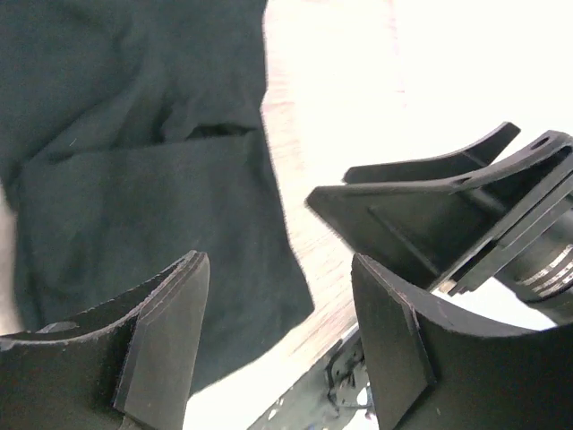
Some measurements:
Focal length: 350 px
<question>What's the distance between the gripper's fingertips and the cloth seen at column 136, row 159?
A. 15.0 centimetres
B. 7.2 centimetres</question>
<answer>A</answer>
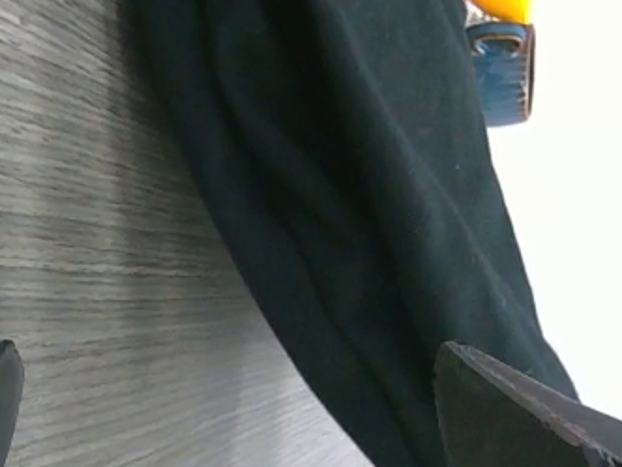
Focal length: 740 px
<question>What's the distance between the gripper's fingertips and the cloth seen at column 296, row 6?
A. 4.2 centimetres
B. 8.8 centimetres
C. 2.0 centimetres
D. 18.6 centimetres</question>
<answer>B</answer>
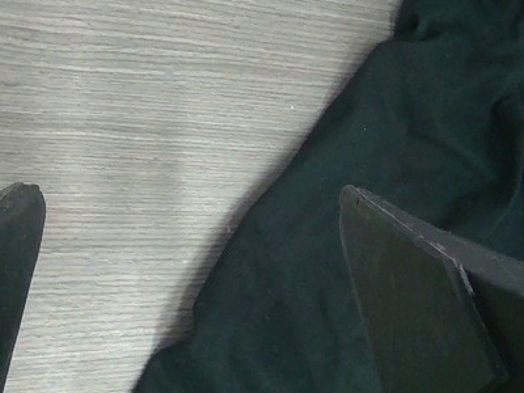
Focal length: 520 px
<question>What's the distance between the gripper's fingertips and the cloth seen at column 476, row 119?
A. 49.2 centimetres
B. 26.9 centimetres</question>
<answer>B</answer>
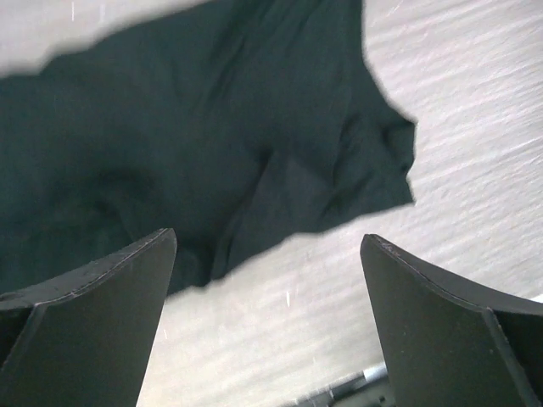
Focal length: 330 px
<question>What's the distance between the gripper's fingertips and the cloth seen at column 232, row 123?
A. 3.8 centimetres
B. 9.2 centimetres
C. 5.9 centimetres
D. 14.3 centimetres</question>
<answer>D</answer>
